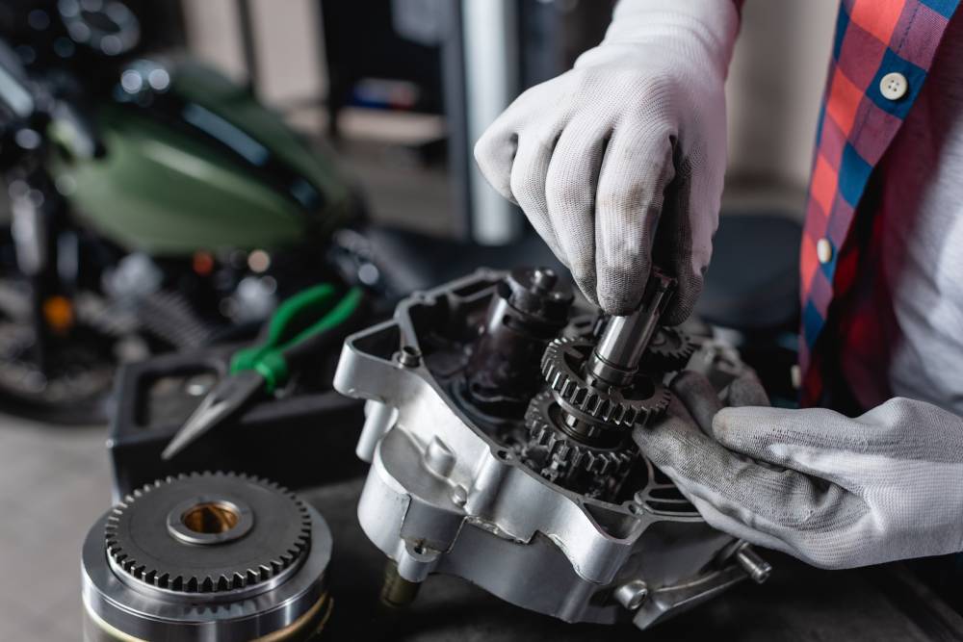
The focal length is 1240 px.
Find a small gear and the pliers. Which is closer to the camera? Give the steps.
Small gear: at (208, 533), depth: about 82.2 cm
Pliers: at (273, 356), depth: about 100.8 cm
Compare the depths: 82.2 < 100.8
Answer: small gear
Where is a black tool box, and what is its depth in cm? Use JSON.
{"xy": [244, 439], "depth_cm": 97.0}
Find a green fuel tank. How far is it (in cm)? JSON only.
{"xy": [195, 167], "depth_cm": 177.0}
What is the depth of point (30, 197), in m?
1.87
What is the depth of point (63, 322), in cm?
200.1
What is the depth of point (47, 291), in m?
1.95
